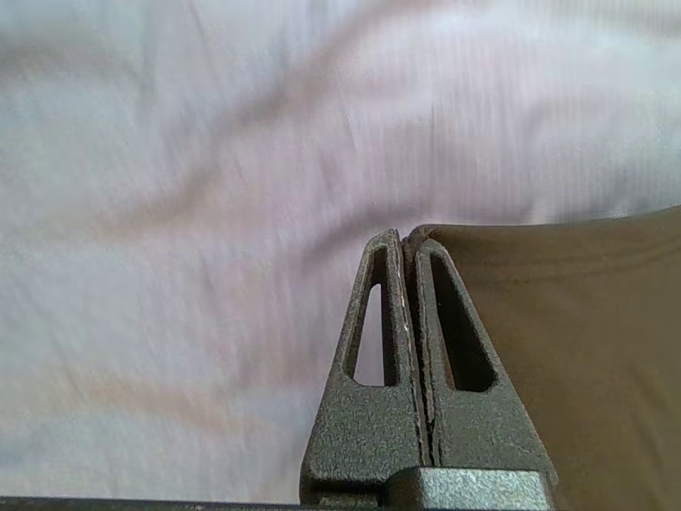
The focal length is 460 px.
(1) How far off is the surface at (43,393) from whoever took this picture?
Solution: 173 mm.
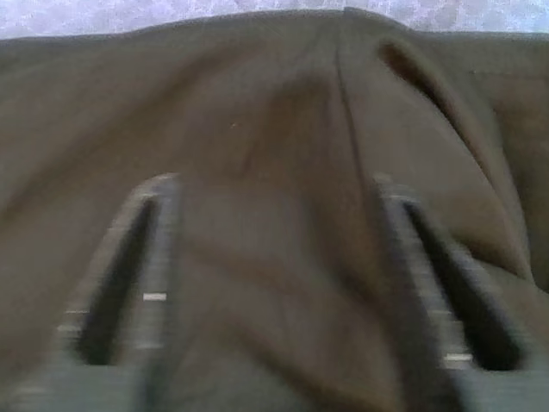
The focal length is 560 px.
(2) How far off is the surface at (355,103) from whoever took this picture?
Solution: 160 mm.
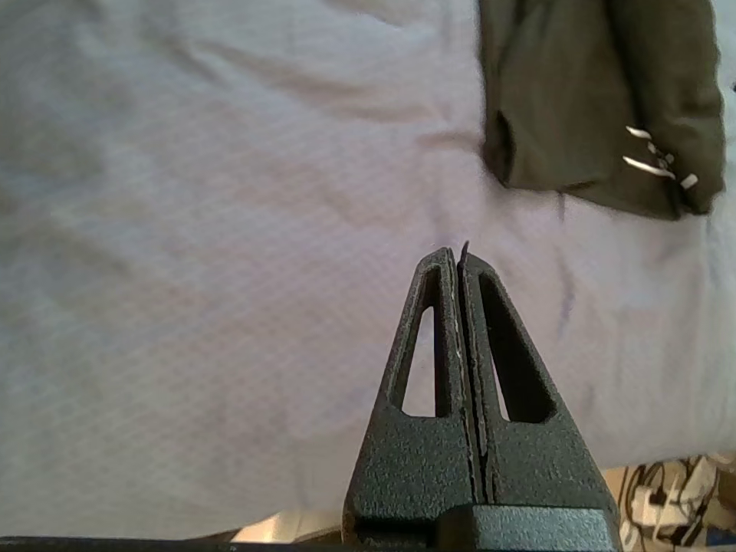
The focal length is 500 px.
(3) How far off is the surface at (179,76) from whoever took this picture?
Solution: 254 mm.
